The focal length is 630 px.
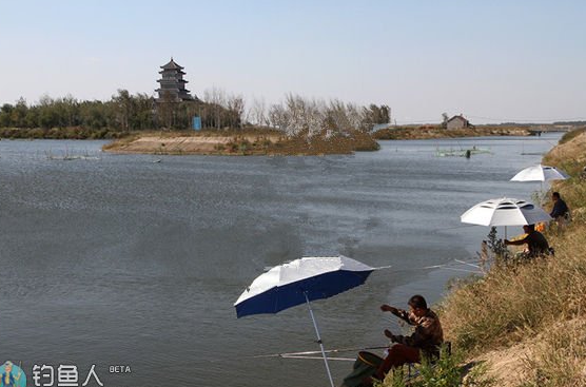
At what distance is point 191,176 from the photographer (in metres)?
53.9

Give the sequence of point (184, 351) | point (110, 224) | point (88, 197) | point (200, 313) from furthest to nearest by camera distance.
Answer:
point (88, 197), point (110, 224), point (200, 313), point (184, 351)

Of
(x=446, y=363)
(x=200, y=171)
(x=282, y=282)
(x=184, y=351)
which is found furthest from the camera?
(x=200, y=171)

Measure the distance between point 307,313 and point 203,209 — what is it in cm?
1923

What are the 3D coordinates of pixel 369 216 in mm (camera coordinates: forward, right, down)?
(29343, 3582, 1087)

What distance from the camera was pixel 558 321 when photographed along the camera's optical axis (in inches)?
298

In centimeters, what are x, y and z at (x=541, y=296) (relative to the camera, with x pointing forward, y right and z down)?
(846, 337, 140)

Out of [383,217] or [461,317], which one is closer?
[461,317]

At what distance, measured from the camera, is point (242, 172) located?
59.2 meters

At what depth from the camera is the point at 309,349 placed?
11.8 metres

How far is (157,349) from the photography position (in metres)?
12.0

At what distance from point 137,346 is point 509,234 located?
13.4 m

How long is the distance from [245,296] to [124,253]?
1320 cm

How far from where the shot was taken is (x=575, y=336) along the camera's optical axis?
6862mm

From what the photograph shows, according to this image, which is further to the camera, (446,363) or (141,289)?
(141,289)

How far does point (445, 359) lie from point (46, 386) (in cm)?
710

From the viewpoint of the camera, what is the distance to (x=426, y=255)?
19.7 metres

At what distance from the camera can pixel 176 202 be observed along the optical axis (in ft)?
115

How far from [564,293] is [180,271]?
479 inches

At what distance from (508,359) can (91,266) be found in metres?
14.3

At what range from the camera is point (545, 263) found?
33.5ft

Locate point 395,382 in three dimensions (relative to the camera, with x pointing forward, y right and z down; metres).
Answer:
(6.92, 1.14, 2.09)

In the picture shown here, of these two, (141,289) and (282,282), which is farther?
(141,289)
